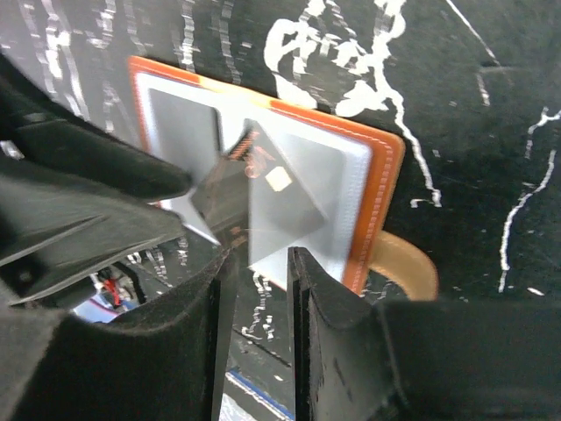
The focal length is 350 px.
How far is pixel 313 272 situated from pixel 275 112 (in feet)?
0.230

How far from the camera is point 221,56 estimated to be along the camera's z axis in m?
0.155

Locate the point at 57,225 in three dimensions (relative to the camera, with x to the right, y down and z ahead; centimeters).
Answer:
(-9.9, 0.5, 15.1)

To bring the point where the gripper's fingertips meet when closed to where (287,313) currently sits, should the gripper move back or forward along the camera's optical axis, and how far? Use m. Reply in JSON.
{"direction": "forward", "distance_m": 0.069}

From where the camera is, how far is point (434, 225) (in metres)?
0.129

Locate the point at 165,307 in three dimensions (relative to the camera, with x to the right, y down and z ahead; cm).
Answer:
(-2.7, 2.2, 7.9)

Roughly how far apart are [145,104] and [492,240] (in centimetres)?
18.1

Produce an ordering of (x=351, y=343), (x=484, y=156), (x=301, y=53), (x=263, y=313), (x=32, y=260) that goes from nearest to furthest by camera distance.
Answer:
(x=351, y=343) → (x=484, y=156) → (x=301, y=53) → (x=32, y=260) → (x=263, y=313)

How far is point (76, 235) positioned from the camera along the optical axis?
157mm

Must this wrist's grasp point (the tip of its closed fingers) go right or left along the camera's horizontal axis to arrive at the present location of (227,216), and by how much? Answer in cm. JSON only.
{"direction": "left", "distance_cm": 2.1}

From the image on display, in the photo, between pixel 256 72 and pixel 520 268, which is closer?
pixel 520 268

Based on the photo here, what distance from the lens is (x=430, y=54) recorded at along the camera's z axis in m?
0.104

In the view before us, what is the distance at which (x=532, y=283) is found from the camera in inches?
4.60

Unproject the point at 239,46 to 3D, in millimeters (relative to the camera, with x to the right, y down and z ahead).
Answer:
(-18, -72, 146)

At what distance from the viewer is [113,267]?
37.7cm

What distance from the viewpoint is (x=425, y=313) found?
3.4 centimetres

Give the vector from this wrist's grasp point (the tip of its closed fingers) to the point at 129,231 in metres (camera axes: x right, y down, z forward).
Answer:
(-0.063, -0.008, 0.012)

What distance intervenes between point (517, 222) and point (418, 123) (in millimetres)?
45

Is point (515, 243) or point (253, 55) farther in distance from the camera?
point (253, 55)

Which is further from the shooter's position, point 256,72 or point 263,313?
point 263,313

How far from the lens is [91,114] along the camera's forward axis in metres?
0.258

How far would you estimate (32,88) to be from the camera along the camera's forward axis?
16.7 centimetres

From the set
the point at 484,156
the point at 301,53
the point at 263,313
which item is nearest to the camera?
the point at 484,156

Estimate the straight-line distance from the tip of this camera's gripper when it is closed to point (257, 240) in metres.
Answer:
0.035

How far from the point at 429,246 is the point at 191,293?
0.093m

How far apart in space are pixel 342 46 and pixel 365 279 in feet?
0.332

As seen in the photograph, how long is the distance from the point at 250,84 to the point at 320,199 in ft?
0.196
